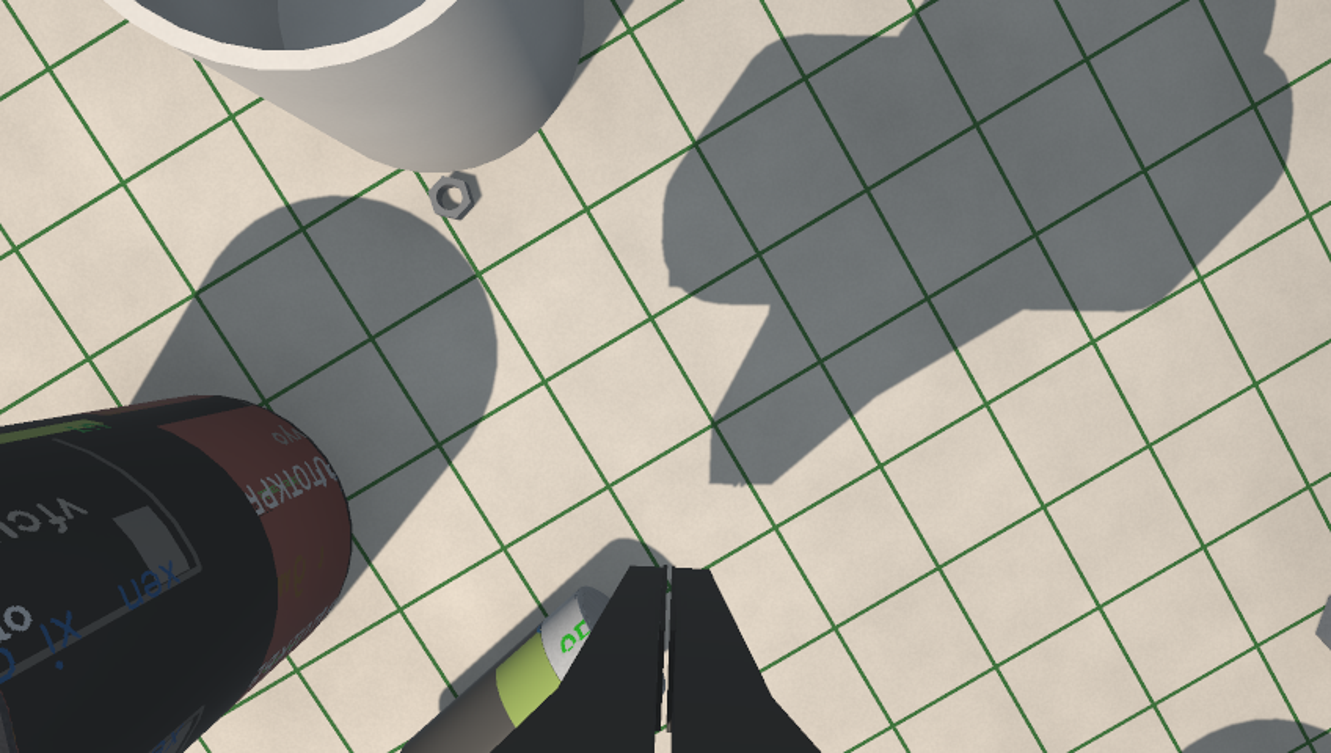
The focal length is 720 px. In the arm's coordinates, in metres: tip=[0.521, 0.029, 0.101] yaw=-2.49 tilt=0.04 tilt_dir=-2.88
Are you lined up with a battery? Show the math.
Battery: pixel (514, 683)
Going straight down, the gripper lands at: (663, 533)
Offset right in the picture ≈ -0.035 m
Offset up in the picture ≈ -0.029 m
Picture right, in the arm's axes = (cos(yaw), sin(yaw)) = (cos(-2.49), sin(-2.49)) = (-0.795, -0.606)
Picture up, in the arm's axes = (-sin(yaw), cos(yaw)) = (0.606, -0.795)
Move = offset right × picture right + offset up × picture up = -0.035 × (-0.795, -0.606) + (-0.029) × (0.606, -0.795) = (0.010, 0.044) m
Goal = tip + move = (0.521, 0.029) + (0.010, 0.044) = (0.531, 0.073) m
Length of the move = √(0.010² + 0.044²) = 0.045 m
Lined up (within 0.02 m)? 0.045 ≥ 0.02, so no
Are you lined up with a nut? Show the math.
Nut: pixel (438, 198)
Going straight down, the gripper lands at: (663, 533)
Offset right in the picture ≈ -0.060 m
Offset up in the picture ≈ 0.087 m
Picture right, in the arm's axes = (cos(yaw), sin(yaw)) = (cos(-2.49), sin(-2.49)) = (-0.795, -0.606)
Picture up, in the arm's axes = (-sin(yaw), cos(yaw)) = (0.606, -0.795)
Move = offset right × picture right + offset up × picture up = -0.060 × (-0.795, -0.606) + 0.087 × (0.606, -0.795) = (0.100, -0.033) m
Goal = tip + move = (0.521, 0.029) + (0.100, -0.033) = (0.621, -0.004) m
Length of the move = √(0.100² + (-0.033)²) = 0.105 m
Lined up (within 0.02 m)? 0.105 ≥ 0.02, so no
